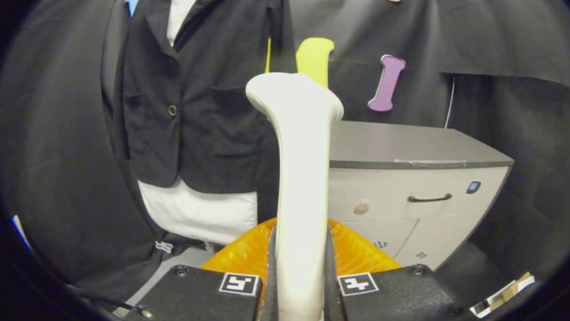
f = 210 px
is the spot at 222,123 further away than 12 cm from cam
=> Yes.
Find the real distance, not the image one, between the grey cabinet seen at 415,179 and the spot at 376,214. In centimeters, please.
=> 9.7
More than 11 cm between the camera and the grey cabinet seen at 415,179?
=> Yes.
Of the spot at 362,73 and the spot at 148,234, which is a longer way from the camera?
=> spot at 362,73
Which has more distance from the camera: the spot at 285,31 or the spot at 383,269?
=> spot at 285,31
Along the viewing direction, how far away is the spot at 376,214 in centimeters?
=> 32.7
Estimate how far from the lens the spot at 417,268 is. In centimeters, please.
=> 6.4
